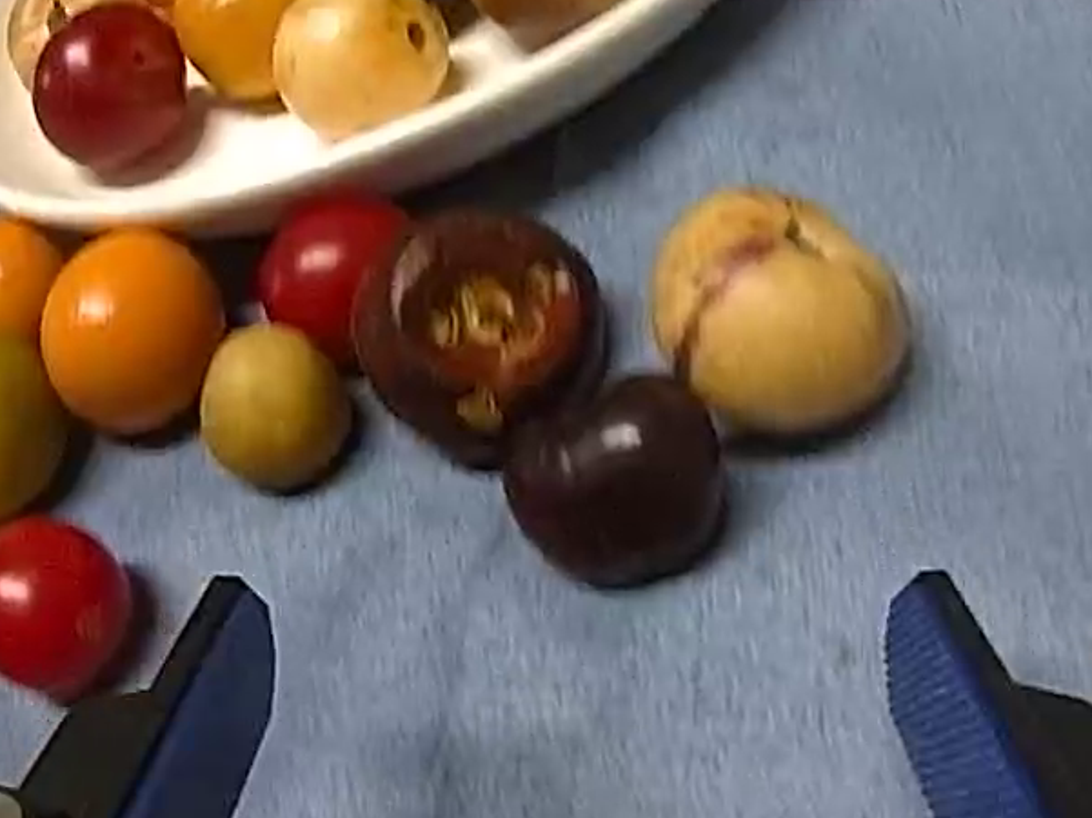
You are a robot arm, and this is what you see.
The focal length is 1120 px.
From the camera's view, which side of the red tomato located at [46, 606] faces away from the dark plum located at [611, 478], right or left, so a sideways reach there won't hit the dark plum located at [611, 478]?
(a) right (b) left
b
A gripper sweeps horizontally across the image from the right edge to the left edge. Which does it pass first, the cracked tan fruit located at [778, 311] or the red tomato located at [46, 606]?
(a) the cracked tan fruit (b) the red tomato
a
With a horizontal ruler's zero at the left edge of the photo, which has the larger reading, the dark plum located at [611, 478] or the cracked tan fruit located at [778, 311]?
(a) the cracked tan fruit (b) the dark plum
a
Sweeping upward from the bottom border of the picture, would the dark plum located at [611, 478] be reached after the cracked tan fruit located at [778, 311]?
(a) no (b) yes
a
